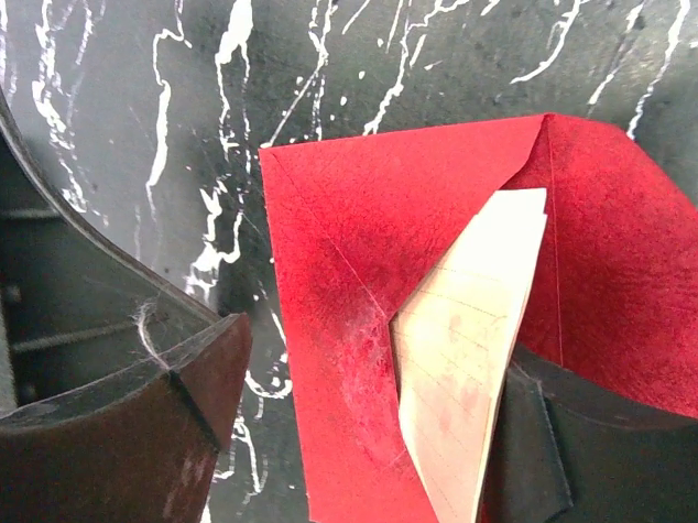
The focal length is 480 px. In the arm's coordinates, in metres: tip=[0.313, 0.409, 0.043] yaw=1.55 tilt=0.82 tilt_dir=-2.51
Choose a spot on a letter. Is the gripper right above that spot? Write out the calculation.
Letter: at (460, 374)
Going straight down, the gripper lands at: (382, 309)
Offset right in the image ~ 0.039 m
Offset up in the image ~ -0.004 m
Image right, in the arm's axes = (cos(yaw), sin(yaw)) = (cos(1.55), sin(1.55)) = (0.021, 1.000)
Image up, in the arm's axes = (-sin(yaw), cos(yaw)) = (-1.000, 0.021)
Move = offset right * image right + offset up * image up = 0.039 * (0.021, 1.000) + (-0.004) * (-1.000, 0.021) = (0.005, 0.039) m
Goal = tip + move = (0.313, 0.409) + (0.005, 0.039) = (0.318, 0.448) m
Length of the move = sqrt(0.005**2 + 0.039**2) = 0.039 m
Lined up (within 0.02 m)? 0.039 >= 0.02, so no
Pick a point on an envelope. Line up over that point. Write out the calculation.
Envelope: at (658, 297)
Going straight down, the gripper lands at: (382, 309)
Offset right in the image ~ 0.081 m
Offset up in the image ~ 0.018 m
Image right, in the arm's axes = (cos(yaw), sin(yaw)) = (cos(1.55), sin(1.55)) = (0.021, 1.000)
Image up, in the arm's axes = (-sin(yaw), cos(yaw)) = (-1.000, 0.021)
Move = offset right * image right + offset up * image up = 0.081 * (0.021, 1.000) + 0.018 * (-1.000, 0.021) = (-0.016, 0.081) m
Goal = tip + move = (0.313, 0.409) + (-0.016, 0.081) = (0.297, 0.490) m
Length of the move = sqrt((-0.016)**2 + 0.081**2) = 0.083 m
Already lined up (within 0.02 m)? 0.083 >= 0.02, so no
